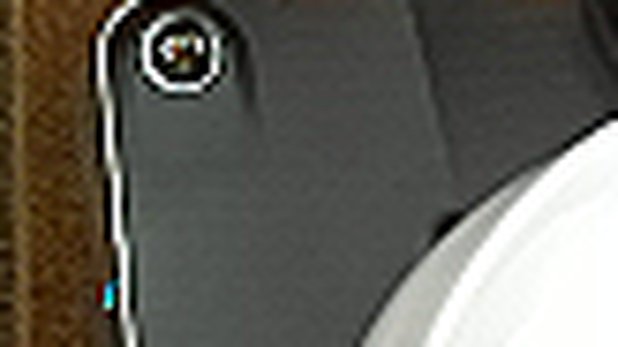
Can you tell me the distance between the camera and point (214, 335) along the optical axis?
0.417m

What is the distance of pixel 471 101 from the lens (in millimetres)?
547

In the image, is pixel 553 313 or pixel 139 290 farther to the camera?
pixel 139 290

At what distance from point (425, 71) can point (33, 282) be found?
1.437 feet

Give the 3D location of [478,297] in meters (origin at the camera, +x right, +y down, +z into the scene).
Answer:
(0.033, 0.025, 0.140)

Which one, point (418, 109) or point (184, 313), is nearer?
point (184, 313)

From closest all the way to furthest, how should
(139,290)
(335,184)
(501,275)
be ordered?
(501,275) < (139,290) < (335,184)

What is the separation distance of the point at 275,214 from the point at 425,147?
0.116 meters

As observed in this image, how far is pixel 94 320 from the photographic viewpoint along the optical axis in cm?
67.3

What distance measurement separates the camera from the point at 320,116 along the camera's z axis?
0.473 meters

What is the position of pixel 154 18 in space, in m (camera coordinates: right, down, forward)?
(-0.106, -0.106, 0.463)

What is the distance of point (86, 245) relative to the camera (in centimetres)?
68.7

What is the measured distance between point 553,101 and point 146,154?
0.321 metres

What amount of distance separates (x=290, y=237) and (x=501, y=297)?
0.308 m

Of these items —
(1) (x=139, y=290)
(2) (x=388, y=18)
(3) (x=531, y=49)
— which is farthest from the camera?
(3) (x=531, y=49)

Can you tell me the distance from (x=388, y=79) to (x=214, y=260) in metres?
0.177

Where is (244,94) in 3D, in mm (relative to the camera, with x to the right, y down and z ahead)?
(-45, -54, 466)

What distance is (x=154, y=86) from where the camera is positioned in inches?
17.88

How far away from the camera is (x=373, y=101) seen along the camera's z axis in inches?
19.11

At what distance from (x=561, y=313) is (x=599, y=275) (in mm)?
11

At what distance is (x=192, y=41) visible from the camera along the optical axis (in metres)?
0.465

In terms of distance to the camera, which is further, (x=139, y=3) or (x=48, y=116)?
(x=48, y=116)

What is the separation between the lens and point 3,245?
666mm
